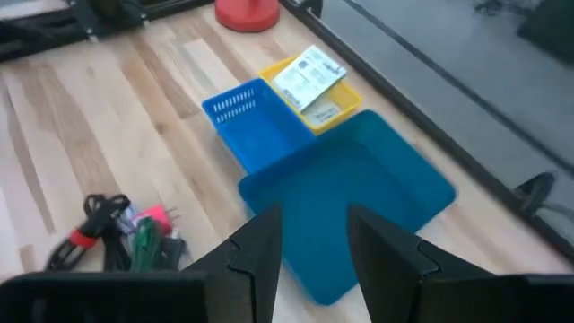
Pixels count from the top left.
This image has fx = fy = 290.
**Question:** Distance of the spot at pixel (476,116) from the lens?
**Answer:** Roughly 183.4 cm.

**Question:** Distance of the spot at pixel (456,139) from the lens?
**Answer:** Roughly 51.5 cm.

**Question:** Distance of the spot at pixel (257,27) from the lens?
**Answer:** Roughly 64.3 cm.

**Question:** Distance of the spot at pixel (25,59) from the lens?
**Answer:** Roughly 54.5 cm.

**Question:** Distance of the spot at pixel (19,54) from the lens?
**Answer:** Roughly 54.2 cm.

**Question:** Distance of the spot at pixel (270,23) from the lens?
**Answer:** Roughly 65.7 cm.

